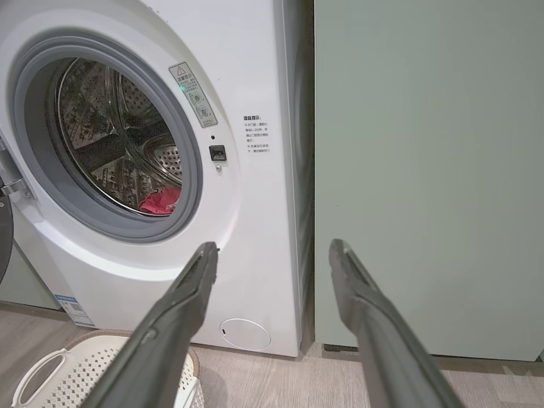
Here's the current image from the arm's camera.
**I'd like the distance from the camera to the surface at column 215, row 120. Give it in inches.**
14.6 inches

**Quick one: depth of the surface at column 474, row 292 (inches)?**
17.0 inches

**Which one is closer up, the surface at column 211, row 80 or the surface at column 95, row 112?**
the surface at column 211, row 80

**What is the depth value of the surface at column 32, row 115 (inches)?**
17.1 inches

